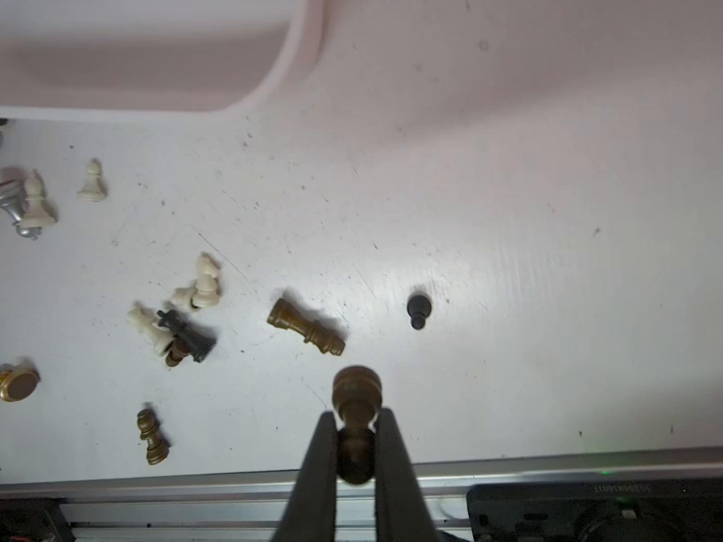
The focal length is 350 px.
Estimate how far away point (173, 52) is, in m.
0.21
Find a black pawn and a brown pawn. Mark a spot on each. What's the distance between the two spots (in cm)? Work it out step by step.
Black pawn: at (420, 307), depth ≈ 22.2 cm
Brown pawn: at (158, 448), depth ≈ 29.6 cm
Gap across the image ≈ 24.5 cm
Depth gap = 29.6 − 22.2 = 7.4 cm
Distance = √(gap across the image² + depth gap²) = √(24.5² + 7.4²) = 25.6 cm
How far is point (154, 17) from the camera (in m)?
0.21
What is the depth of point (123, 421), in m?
0.31
